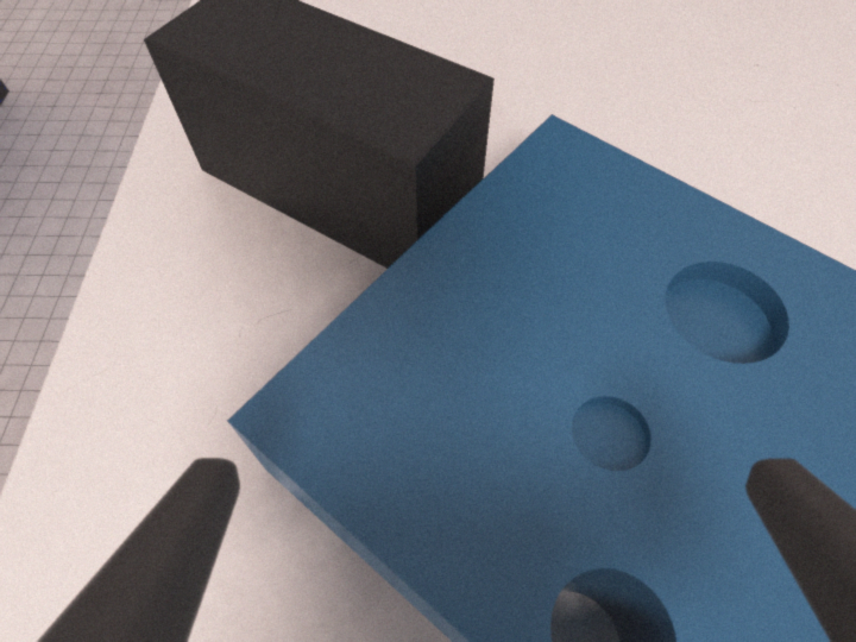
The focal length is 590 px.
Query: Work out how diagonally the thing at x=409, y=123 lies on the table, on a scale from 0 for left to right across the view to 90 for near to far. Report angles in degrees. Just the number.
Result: 33
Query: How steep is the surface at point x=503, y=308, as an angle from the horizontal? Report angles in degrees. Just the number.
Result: 0
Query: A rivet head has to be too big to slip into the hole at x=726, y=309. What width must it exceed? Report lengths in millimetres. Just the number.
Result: 35
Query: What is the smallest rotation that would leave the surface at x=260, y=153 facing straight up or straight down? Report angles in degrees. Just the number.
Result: 90
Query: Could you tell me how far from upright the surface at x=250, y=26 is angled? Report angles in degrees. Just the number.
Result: 90
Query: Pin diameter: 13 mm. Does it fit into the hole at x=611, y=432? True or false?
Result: true
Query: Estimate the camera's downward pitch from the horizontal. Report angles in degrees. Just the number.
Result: 59
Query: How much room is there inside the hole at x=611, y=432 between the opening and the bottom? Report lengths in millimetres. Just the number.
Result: 4
